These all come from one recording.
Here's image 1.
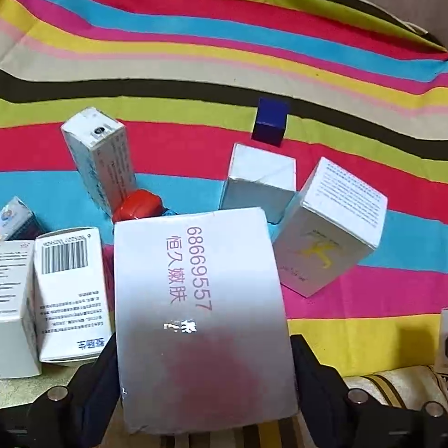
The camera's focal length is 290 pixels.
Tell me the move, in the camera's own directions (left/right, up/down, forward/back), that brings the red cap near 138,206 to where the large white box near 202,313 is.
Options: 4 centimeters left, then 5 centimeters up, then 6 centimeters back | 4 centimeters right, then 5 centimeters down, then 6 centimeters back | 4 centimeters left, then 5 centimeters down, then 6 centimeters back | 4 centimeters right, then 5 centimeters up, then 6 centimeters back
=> 4 centimeters right, then 5 centimeters down, then 6 centimeters back
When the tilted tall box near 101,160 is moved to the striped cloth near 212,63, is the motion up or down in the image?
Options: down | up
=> up
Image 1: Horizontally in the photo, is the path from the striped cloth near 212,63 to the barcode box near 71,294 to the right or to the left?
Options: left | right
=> left
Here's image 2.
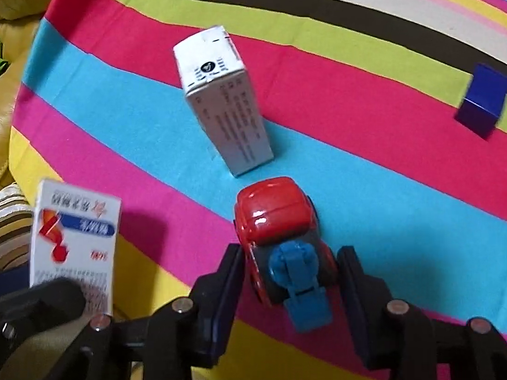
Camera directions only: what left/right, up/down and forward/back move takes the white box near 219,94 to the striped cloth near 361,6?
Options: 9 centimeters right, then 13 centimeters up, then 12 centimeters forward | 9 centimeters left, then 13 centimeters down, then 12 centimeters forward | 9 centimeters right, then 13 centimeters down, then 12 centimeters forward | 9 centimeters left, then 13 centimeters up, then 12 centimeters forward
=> 9 centimeters right, then 13 centimeters up, then 12 centimeters forward
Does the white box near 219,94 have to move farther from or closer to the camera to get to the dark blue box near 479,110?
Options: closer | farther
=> farther
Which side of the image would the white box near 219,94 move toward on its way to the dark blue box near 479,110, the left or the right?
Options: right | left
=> right
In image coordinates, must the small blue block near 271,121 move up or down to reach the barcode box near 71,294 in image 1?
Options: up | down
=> down
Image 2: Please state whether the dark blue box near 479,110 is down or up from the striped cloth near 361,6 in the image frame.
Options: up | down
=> down
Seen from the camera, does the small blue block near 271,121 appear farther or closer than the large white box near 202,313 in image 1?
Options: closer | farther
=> farther
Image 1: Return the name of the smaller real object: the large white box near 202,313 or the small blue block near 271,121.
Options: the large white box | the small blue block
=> the small blue block
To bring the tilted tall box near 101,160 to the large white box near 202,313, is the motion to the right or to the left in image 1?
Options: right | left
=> right
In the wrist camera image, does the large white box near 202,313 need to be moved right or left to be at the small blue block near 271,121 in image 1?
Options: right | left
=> right
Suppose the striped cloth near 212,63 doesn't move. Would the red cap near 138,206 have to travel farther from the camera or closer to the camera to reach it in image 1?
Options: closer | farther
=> farther
